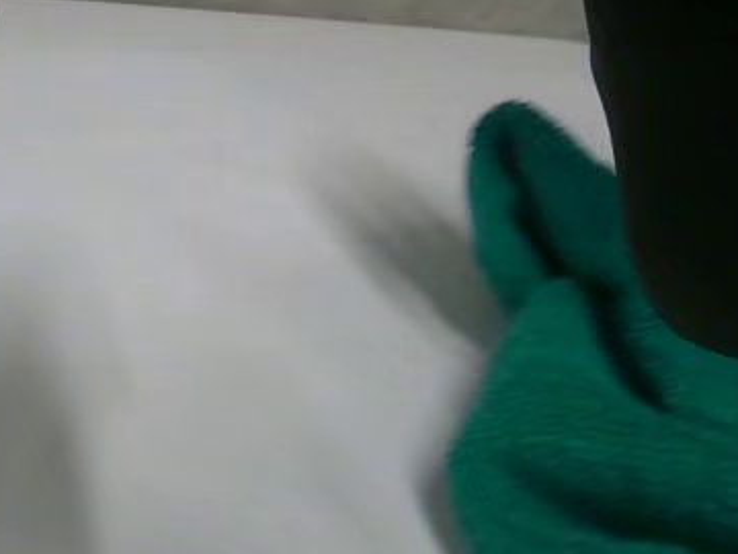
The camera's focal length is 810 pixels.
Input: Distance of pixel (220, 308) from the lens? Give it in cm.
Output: It's 37.8 cm away.
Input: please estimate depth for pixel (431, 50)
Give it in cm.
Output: Somewhere near 80.2 cm.
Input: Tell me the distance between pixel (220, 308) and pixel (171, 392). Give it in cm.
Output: Around 6.1 cm.
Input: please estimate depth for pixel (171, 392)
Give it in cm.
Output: That's 32.7 cm.
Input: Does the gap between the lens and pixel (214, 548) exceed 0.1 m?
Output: yes
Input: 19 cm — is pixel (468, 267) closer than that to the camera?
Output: no
